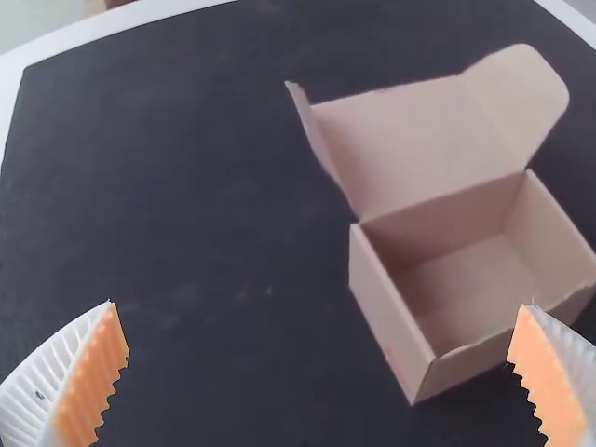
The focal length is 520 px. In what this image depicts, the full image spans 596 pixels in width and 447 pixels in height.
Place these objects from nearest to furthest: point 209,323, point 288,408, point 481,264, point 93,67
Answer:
point 288,408
point 209,323
point 481,264
point 93,67

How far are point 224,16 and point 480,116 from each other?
1.786ft

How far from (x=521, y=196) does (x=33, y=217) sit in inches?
20.74

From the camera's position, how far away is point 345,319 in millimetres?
436

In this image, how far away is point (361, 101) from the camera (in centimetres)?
45.2

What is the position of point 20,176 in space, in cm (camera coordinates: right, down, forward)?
(-39.8, -7.4, 56.4)

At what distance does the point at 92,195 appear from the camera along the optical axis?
0.536 meters

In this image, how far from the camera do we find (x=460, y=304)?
0.439 metres

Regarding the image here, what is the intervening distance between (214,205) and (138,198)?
0.091 metres

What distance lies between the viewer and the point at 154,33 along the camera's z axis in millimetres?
781

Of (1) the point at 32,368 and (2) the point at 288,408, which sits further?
(2) the point at 288,408

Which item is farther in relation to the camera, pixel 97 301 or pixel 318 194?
pixel 318 194

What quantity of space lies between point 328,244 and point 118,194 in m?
0.244

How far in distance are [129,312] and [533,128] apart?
1.302ft

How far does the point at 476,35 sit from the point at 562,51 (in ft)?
0.532

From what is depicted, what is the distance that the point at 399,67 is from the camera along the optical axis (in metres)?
0.682

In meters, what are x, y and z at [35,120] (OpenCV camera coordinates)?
(-0.428, -0.168, 0.640)

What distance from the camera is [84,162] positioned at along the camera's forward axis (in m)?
0.572

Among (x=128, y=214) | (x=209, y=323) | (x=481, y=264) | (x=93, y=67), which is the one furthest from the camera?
(x=93, y=67)

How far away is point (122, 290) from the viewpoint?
45.5cm

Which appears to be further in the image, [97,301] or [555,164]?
[555,164]

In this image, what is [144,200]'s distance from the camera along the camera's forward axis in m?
0.527

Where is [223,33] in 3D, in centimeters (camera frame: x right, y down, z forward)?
(-15.6, -31.9, 75.9)
